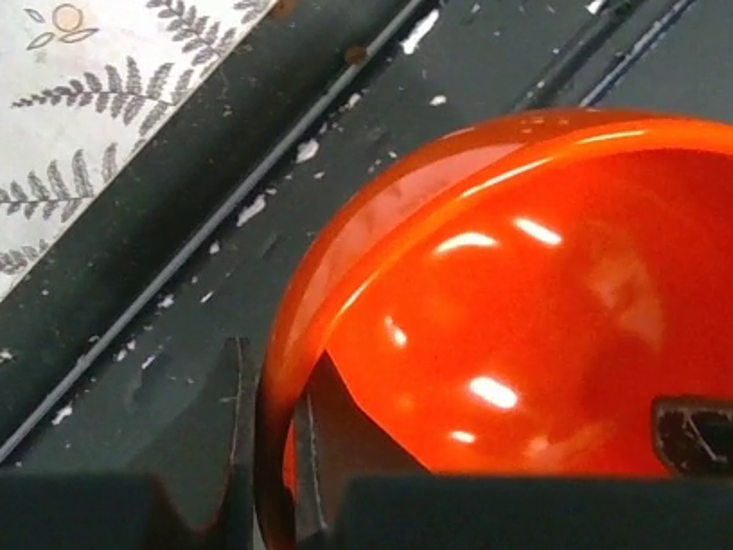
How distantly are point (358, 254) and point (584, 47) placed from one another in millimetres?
169

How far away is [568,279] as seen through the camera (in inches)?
6.42

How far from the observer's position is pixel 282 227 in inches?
9.44

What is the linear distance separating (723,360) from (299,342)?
0.318 ft

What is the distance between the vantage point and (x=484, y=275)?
159mm

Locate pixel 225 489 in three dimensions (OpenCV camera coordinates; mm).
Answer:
(-14, 21, 74)

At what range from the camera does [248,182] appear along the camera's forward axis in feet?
0.769

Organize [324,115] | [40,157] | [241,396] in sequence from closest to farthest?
[241,396], [40,157], [324,115]

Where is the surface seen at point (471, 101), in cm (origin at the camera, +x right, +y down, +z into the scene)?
(3.2, -5.4, 24.4)

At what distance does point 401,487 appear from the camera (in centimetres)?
3.5

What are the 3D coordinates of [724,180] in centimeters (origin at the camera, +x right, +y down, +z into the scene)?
(6.0, -1.6, 13.6)

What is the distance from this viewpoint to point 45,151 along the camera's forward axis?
0.209 meters

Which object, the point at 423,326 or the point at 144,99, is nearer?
the point at 423,326

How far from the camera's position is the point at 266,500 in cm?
9.6

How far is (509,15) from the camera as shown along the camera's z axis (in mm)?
237

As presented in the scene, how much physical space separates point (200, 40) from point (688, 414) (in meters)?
0.153

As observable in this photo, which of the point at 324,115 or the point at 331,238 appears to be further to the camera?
the point at 324,115

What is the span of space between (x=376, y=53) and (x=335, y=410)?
0.153m

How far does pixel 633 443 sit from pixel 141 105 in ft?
0.502

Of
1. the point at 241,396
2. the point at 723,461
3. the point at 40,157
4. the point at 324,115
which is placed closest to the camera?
the point at 241,396

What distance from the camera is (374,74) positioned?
9.10 inches

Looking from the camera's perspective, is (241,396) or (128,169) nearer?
(241,396)

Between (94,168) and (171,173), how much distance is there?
0.023 metres
